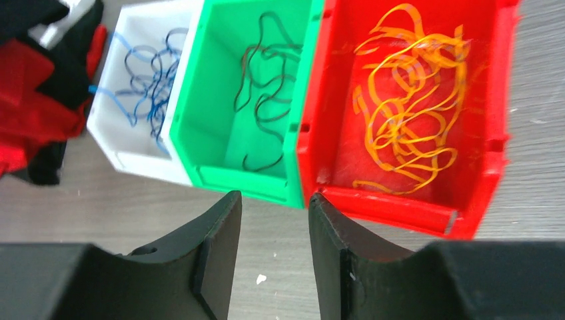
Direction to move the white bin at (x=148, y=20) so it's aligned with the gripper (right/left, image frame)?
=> Right.
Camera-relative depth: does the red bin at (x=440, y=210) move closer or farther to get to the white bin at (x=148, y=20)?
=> Farther.
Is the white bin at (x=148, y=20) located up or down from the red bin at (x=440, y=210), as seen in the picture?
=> Up.
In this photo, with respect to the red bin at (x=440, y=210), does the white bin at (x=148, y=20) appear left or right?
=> Left.
